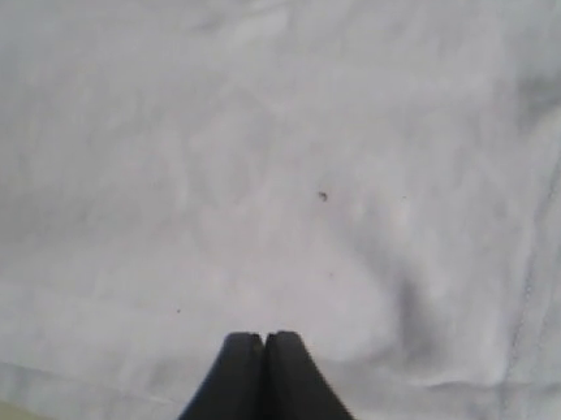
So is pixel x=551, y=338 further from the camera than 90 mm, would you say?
yes
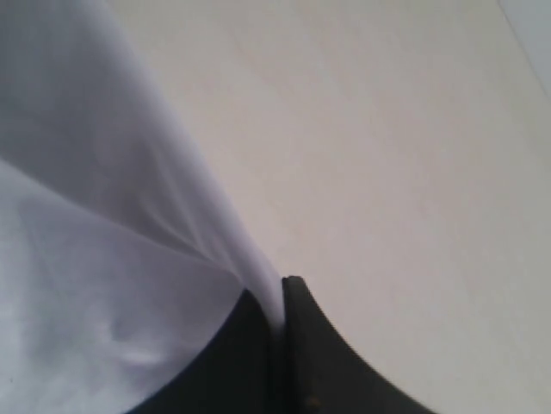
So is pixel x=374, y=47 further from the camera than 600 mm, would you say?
no
